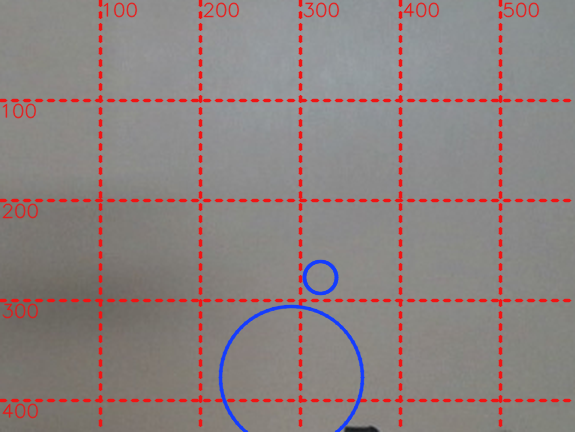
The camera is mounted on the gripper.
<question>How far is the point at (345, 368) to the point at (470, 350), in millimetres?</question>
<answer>123 mm</answer>
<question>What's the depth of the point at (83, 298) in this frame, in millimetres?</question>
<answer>626 mm</answer>
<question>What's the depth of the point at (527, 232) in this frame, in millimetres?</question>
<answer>669 mm</answer>
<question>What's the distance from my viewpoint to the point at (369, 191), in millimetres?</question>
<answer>644 mm</answer>
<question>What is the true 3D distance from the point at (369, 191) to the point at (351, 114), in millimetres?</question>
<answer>75 mm</answer>
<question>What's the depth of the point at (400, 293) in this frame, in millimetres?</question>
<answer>663 mm</answer>
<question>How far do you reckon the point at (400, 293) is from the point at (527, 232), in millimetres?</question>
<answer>132 mm</answer>
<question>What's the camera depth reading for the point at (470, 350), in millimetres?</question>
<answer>680 mm</answer>
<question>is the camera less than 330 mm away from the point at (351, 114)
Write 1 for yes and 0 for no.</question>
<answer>0</answer>
